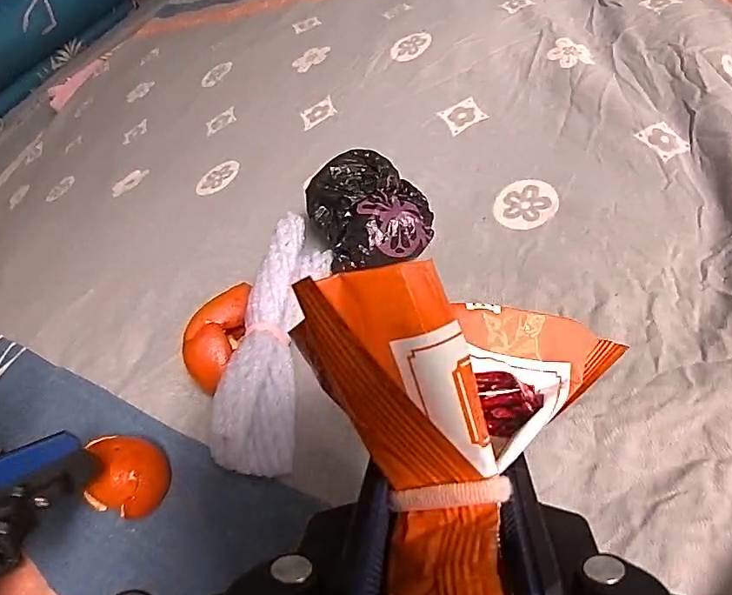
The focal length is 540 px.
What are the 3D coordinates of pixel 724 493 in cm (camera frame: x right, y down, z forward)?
(14.9, 8.2, 17.7)

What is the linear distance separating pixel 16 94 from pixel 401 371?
1647 millimetres

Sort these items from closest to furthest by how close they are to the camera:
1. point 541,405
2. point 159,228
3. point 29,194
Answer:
point 541,405 → point 159,228 → point 29,194

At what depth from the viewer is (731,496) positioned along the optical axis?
175 mm

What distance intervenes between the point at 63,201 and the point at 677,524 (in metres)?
0.70

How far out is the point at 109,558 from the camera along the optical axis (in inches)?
10.05

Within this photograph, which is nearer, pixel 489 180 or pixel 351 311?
pixel 351 311

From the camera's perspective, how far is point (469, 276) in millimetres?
312

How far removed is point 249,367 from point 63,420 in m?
0.19

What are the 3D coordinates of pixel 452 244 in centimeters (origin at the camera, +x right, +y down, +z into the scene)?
(5.4, -3.3, 33.3)

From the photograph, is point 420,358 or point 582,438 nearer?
point 420,358

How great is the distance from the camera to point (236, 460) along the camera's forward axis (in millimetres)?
250

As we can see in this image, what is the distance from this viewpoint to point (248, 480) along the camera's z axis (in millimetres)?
265

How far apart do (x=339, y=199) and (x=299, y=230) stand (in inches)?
1.21

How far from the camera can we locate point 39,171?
2.362 ft

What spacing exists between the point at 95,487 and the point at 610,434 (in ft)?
0.89

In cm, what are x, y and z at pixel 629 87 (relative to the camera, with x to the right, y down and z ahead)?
(20.4, -17.3, 36.8)

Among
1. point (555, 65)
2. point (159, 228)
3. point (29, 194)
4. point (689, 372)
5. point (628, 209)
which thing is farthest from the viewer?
point (29, 194)

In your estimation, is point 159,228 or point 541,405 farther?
point 159,228

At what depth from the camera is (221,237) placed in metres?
0.42

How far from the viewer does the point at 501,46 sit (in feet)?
1.48

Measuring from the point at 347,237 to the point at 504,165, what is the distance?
0.426 feet

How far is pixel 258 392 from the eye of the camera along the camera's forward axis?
259 mm
